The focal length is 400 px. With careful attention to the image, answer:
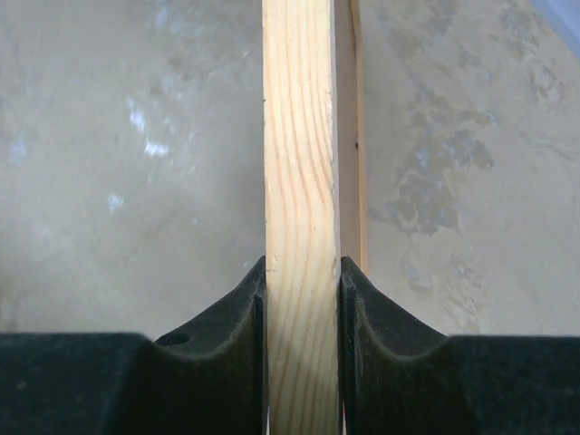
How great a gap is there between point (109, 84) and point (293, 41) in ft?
1.246

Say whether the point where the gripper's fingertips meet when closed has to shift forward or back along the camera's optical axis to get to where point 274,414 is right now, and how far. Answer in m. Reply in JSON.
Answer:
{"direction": "back", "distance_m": 0.040}

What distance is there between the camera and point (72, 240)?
1.377ft

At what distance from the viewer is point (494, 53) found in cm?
46.0

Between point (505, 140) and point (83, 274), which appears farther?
point (505, 140)

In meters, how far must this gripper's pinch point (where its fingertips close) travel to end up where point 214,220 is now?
0.295

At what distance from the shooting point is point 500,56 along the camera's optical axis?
0.461 metres

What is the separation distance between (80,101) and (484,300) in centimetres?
50.0

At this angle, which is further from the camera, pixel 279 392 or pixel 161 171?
pixel 161 171

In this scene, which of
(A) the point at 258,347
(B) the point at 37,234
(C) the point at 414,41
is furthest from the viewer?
(C) the point at 414,41

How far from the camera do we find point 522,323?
44.9 cm

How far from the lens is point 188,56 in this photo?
43.6cm

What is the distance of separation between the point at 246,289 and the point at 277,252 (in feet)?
0.043

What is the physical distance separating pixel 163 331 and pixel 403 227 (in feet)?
0.941

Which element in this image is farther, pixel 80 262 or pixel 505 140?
pixel 505 140

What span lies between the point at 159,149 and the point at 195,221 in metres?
0.085

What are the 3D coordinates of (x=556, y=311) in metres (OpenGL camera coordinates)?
(0.323, -0.113, -0.453)

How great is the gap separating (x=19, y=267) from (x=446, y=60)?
52.2cm

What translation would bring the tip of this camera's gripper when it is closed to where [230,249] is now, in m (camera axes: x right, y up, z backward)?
(-0.070, -0.017, -0.281)

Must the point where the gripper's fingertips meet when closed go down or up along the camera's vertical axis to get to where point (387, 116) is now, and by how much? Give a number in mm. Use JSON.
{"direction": "up", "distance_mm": 134}

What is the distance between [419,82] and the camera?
1.485 ft

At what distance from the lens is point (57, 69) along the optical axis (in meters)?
0.425

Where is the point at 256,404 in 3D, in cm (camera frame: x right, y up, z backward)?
(-0.8, -4.4, -9.1)

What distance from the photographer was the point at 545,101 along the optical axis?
463 mm

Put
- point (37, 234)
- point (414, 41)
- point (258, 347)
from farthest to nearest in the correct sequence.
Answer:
1. point (414, 41)
2. point (37, 234)
3. point (258, 347)

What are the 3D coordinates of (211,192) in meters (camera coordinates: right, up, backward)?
(-0.084, 0.027, -0.431)

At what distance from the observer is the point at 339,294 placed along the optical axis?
0.112m
